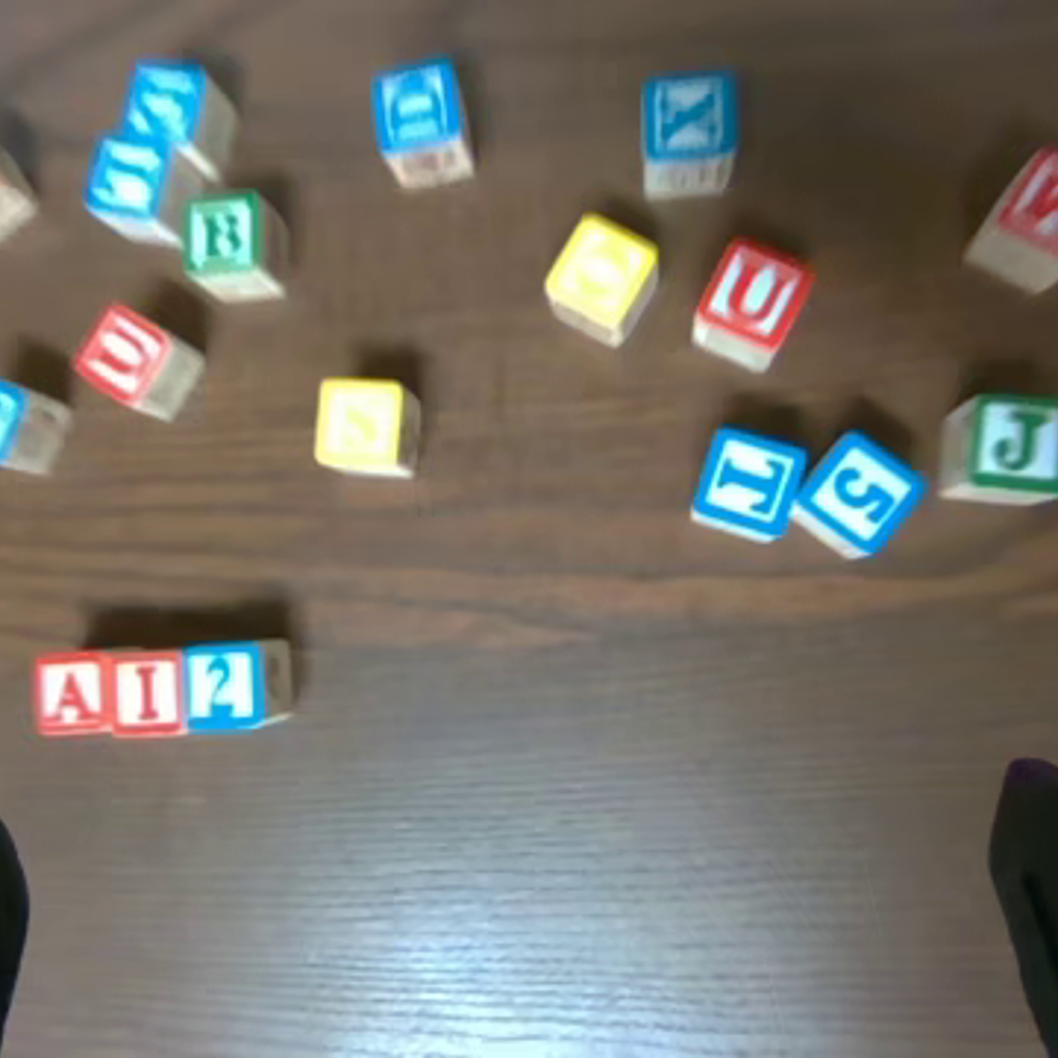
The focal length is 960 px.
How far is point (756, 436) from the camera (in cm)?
31.5
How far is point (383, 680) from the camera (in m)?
0.36
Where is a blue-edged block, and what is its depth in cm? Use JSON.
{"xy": [753, 468], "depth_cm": 31.4}
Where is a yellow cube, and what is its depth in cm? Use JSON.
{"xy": [601, 280], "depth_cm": 32.9}
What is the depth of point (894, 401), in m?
0.34
